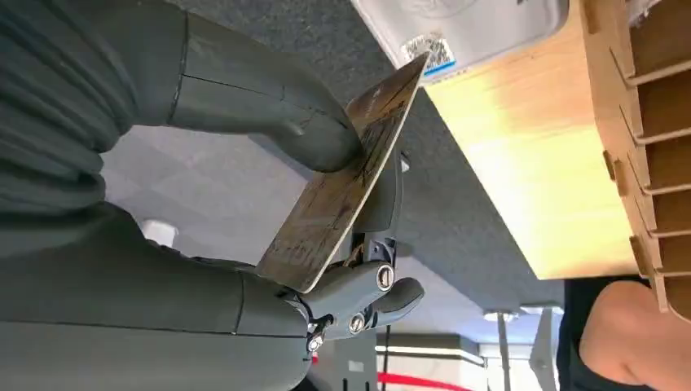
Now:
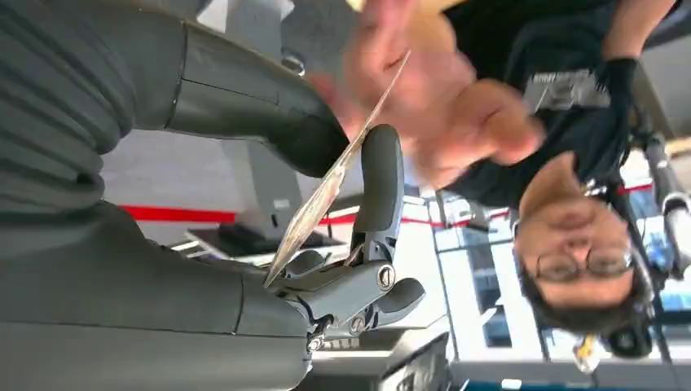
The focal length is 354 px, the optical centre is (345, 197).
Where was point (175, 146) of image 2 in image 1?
[255, 249]
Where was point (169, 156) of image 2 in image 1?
[246, 255]
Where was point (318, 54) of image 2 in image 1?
[416, 207]
